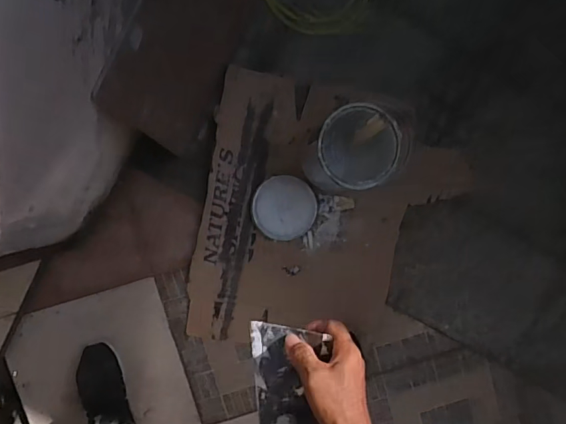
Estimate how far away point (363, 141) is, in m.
0.909
